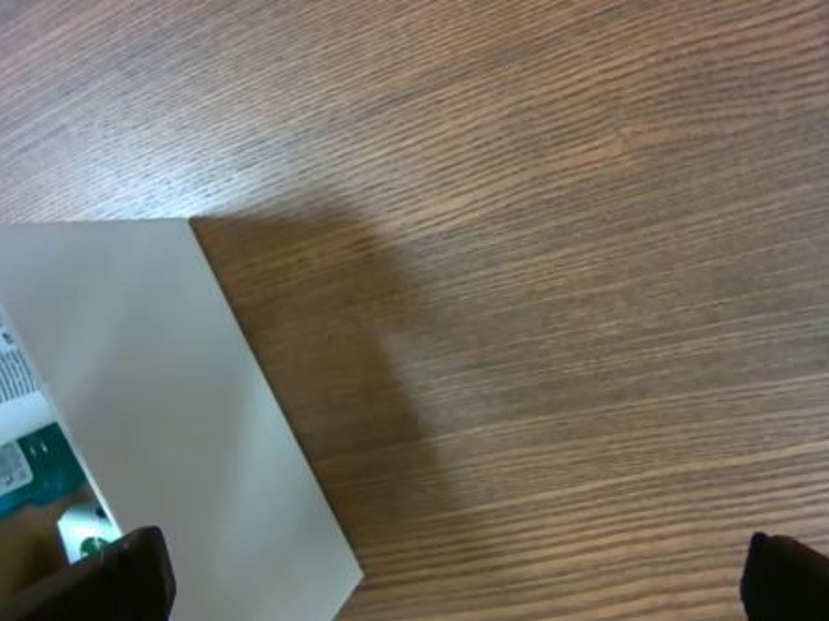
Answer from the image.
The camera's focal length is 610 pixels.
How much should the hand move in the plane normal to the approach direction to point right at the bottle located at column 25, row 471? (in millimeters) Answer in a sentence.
In the end effector's frame, pointing the fingers straight at the bottle located at column 25, row 471 calls for a shift of 199 millimeters left and 94 millimeters down.
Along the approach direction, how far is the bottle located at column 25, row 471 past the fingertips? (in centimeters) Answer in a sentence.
The gripper's remaining advance to be level with the bottle located at column 25, row 471 is 14.4 centimeters.
